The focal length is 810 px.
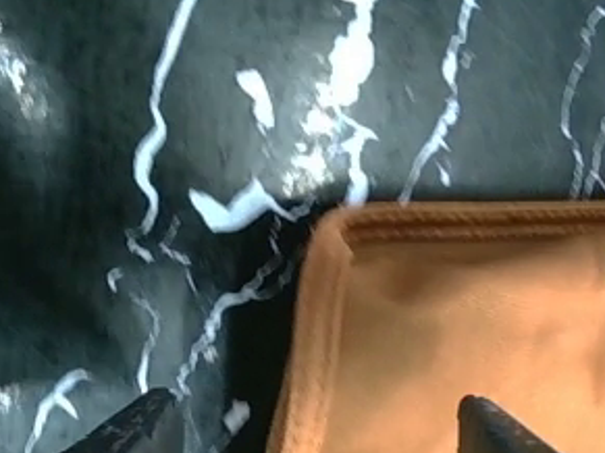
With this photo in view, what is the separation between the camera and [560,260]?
184 millimetres

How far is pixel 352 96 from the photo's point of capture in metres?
0.156

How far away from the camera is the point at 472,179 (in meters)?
0.178

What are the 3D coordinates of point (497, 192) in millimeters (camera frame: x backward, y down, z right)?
(-184, -8, 44)

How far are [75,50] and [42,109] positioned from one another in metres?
0.010

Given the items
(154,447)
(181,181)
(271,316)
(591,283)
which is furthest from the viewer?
(591,283)

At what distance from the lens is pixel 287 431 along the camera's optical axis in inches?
6.29

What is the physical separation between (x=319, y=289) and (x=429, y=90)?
46 millimetres

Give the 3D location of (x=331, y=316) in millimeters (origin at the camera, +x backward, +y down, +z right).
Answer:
(-157, 18, 6)

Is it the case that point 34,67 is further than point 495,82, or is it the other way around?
point 495,82

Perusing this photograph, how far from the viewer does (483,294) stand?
0.175 metres

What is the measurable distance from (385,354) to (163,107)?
0.069m

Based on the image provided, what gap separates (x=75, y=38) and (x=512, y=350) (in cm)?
11.9

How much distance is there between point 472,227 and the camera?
178 mm

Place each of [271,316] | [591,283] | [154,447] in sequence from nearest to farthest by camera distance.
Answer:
[154,447]
[271,316]
[591,283]

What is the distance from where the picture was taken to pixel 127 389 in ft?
0.514

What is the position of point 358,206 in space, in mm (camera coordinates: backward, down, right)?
(-165, -4, 11)

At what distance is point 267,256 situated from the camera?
0.161 metres

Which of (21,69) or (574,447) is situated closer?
(21,69)

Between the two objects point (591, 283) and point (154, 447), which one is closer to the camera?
point (154, 447)

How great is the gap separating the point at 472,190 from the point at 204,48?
7.0 centimetres

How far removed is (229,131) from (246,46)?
0.015 metres

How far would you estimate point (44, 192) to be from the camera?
136 mm
